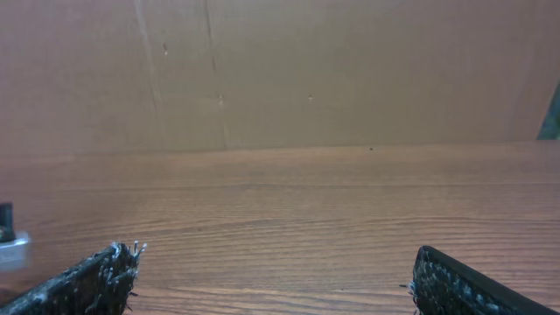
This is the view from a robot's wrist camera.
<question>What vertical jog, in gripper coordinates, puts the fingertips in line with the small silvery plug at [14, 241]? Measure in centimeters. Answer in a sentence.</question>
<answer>Move the gripper 10.3 cm down.</answer>
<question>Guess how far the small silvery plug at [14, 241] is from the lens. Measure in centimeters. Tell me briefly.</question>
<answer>About 25.3 cm from the camera.</answer>
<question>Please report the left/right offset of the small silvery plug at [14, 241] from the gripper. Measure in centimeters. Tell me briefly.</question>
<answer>Should be 23.7 cm left.</answer>
